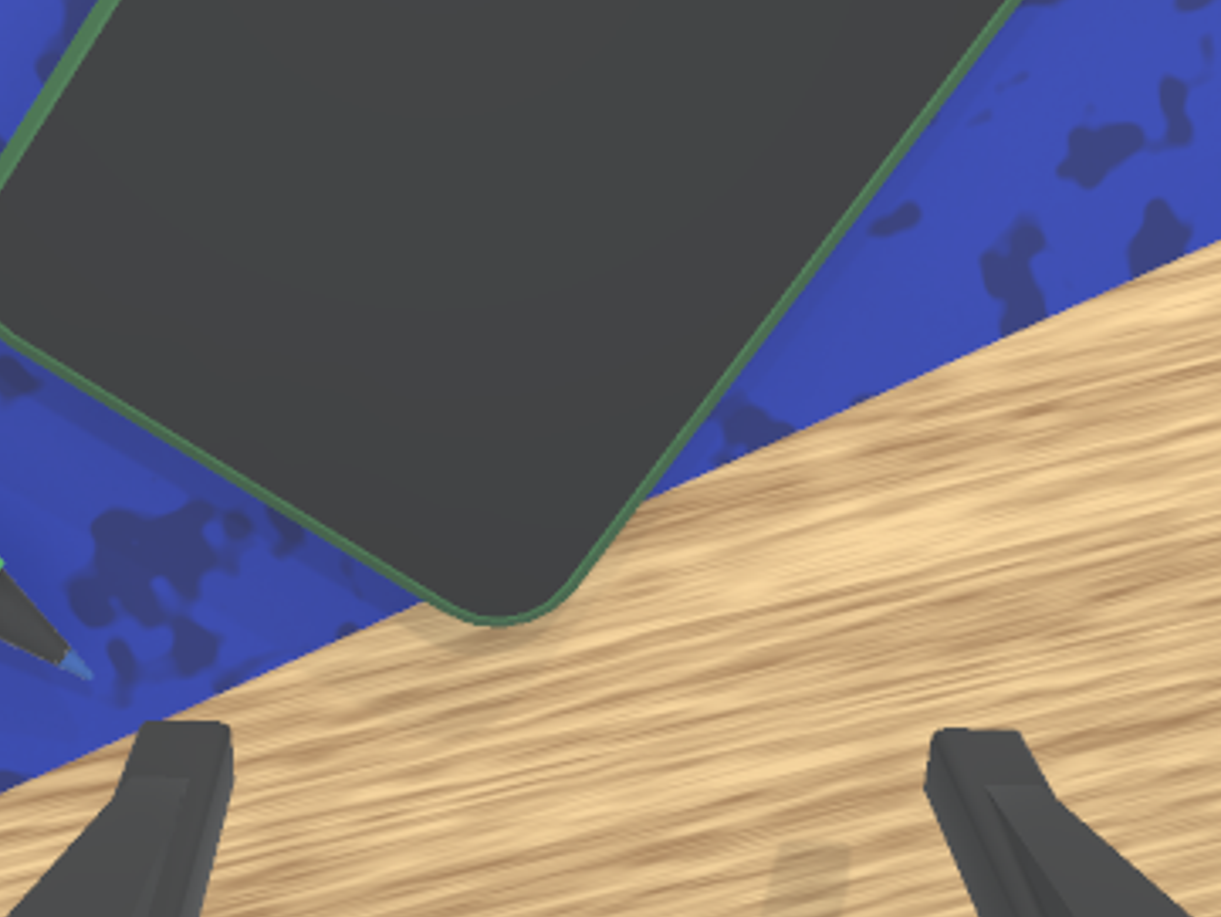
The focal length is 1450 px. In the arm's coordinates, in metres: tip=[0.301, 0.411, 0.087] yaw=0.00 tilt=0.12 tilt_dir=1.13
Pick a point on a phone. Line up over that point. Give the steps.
Phone: pixel (532, 86)
Where the gripper would land: (552, 622)
Gap right in the image ≈ -0.005 m
Gap up in the image ≈ 0.062 m
Image right, in the arm's axes = (cos(yaw), sin(yaw)) = (cos(0.00), sin(0.00)) = (1.000, 0.000)
Image up, in the arm's axes = (-sin(yaw), cos(yaw)) = (0.000, 1.000)
Move = gap right · image right + gap up · image up = -0.005 · (1.000, 0.000) + 0.062 · (0.000, 1.000) = (-0.005, 0.062) m
Goal = tip + move = (0.301, 0.411) + (-0.005, 0.062) = (0.296, 0.473) m
Length of the move = √((-0.005)² + 0.062²) = 0.062 m
Already lined up (within 0.02 m)? 0.062 ≥ 0.02, so no
